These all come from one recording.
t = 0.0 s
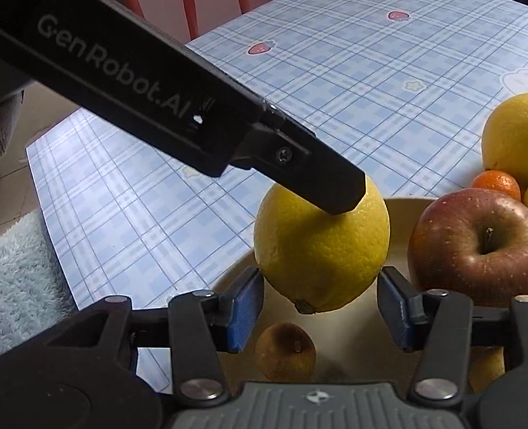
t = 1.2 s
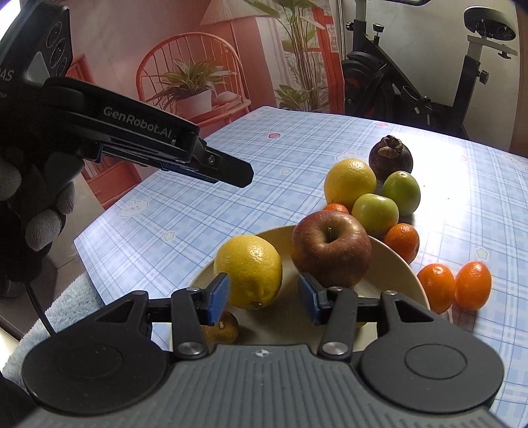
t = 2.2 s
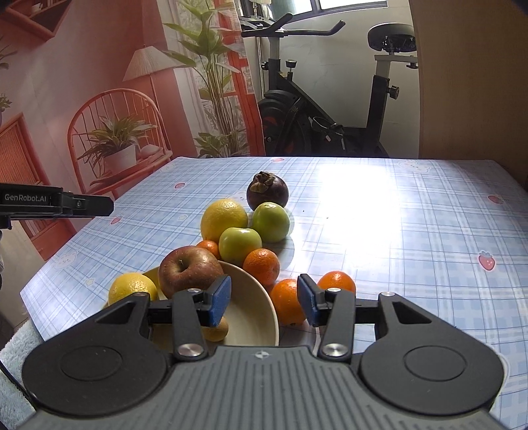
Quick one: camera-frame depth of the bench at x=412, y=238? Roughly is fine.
about 25 centimeters
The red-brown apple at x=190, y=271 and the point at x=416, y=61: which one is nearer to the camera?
the red-brown apple at x=190, y=271
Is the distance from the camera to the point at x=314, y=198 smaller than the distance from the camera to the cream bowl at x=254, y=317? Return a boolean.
false
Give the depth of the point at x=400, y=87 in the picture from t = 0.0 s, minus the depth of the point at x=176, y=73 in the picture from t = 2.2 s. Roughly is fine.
-57 centimeters
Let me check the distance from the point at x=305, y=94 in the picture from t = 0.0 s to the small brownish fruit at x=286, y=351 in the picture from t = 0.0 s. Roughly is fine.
about 24 centimeters
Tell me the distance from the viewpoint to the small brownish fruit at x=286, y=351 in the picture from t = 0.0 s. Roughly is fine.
about 14 centimeters
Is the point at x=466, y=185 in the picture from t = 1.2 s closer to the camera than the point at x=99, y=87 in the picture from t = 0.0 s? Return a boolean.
false
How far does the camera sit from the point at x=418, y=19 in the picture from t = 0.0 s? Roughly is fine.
about 38 centimeters
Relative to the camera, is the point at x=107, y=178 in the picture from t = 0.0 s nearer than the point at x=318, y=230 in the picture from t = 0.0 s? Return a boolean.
false
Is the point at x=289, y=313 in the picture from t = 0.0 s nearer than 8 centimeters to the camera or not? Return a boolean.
false
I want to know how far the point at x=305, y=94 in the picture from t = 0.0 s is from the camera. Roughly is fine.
about 33 centimeters
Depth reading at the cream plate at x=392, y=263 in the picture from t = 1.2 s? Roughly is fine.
about 18 centimeters
